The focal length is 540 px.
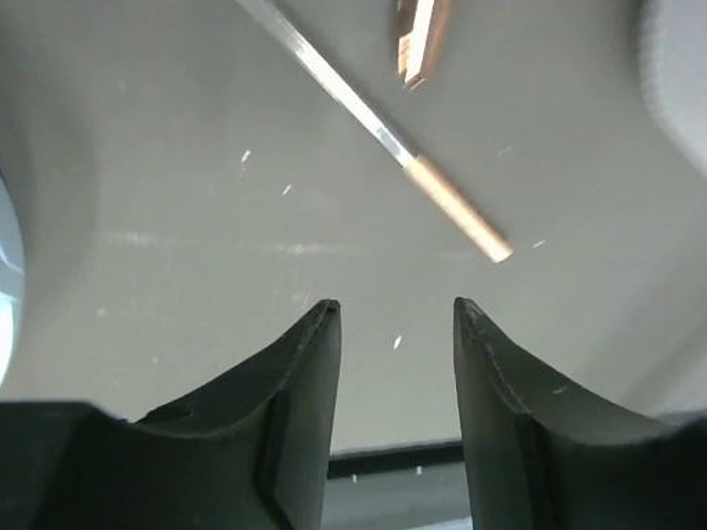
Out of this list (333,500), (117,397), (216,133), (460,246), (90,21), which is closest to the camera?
(90,21)

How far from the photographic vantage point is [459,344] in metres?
0.130

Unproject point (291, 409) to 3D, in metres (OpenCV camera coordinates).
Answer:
(-0.009, 0.022, 0.085)

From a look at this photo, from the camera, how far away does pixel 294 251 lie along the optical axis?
0.221 meters

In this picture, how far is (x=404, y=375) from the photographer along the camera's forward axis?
1.034 feet

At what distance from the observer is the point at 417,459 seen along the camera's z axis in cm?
41.6

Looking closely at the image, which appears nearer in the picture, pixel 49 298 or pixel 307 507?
pixel 307 507

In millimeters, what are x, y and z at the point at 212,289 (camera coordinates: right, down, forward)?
(-57, 10, 226)

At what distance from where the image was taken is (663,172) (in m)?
0.237

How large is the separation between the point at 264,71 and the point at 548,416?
0.428 feet

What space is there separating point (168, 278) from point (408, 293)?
0.107 meters

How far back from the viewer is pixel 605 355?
36.3 cm

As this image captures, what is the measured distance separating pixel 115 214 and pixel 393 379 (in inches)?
7.24

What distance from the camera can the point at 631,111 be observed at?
205mm

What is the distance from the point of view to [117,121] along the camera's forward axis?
0.163 meters

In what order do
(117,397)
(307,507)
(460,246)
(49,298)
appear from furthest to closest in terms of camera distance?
1. (117,397)
2. (460,246)
3. (49,298)
4. (307,507)

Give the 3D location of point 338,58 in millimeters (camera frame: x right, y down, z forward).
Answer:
(-4, -63, 163)

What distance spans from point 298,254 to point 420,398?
0.162m

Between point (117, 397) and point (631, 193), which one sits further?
point (117, 397)

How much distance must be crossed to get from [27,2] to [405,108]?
10.9 centimetres

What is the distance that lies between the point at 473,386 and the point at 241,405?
48mm

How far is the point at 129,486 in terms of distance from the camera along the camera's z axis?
4.4cm

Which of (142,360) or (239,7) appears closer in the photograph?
(239,7)
